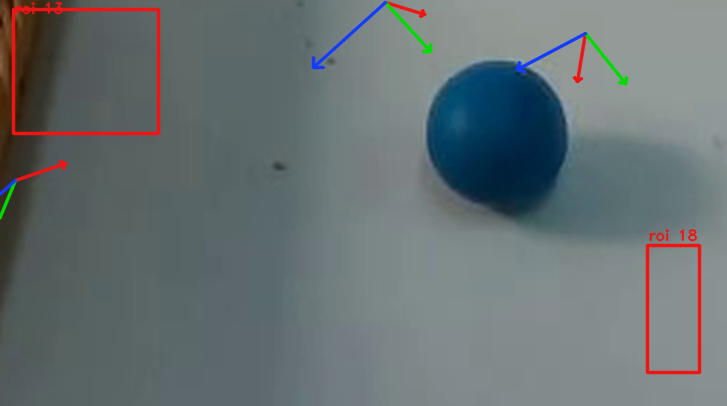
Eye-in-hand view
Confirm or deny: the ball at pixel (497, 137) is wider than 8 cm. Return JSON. {"estimate": false}
